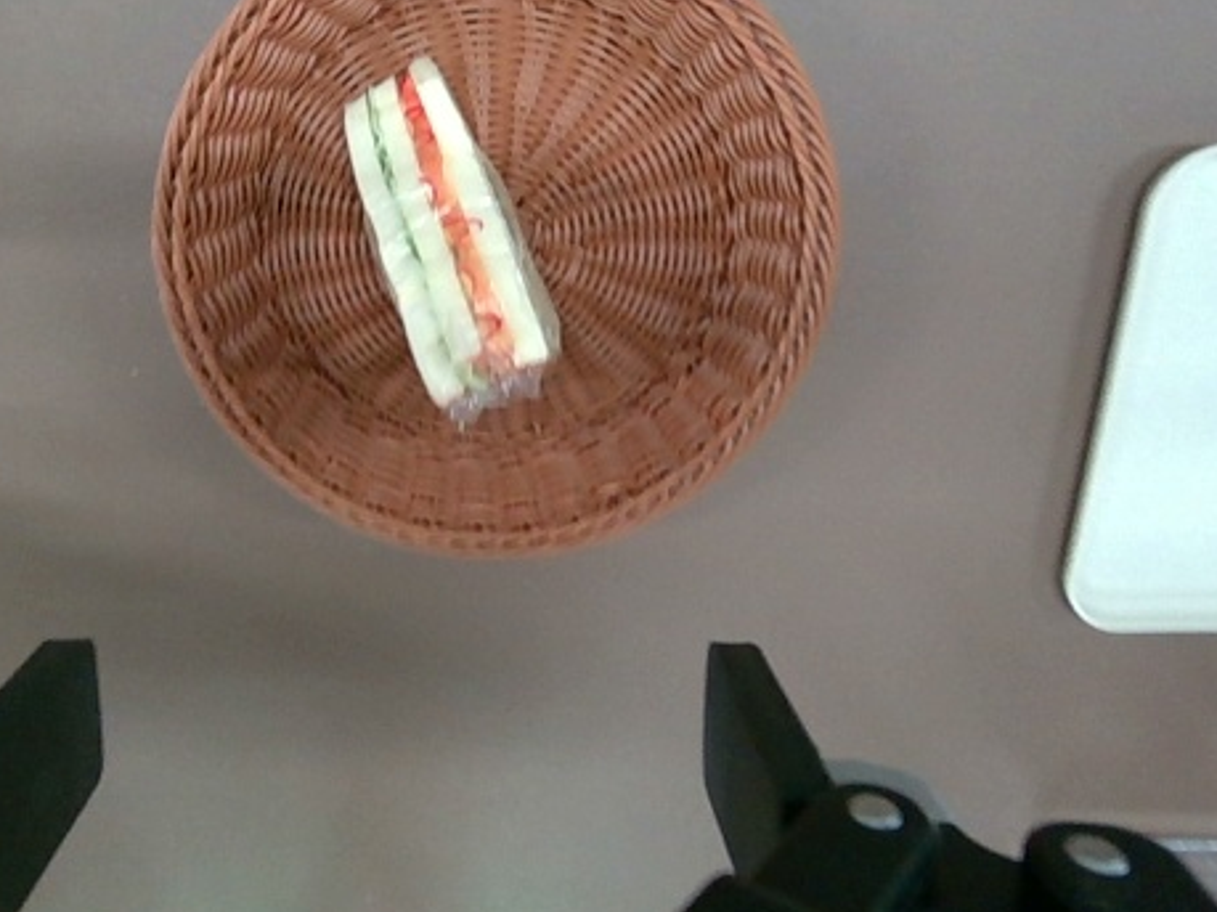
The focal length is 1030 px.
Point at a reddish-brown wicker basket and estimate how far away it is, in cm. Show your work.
Location: (693, 208)
Opposite edges: (213, 409), (778, 33)
Size in the image = sqrt((778 - 213)^2 + (409 - 33)^2) = 679 px
Physical size: about 29.1 cm
Depth = focal length * physical size / size in the image = 1030 * 29.1 / 679 = 44.1 cm
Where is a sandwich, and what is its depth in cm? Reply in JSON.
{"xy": [441, 242], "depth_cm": 39.7}
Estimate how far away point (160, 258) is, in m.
0.441
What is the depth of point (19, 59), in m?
0.467
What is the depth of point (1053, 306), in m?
0.514
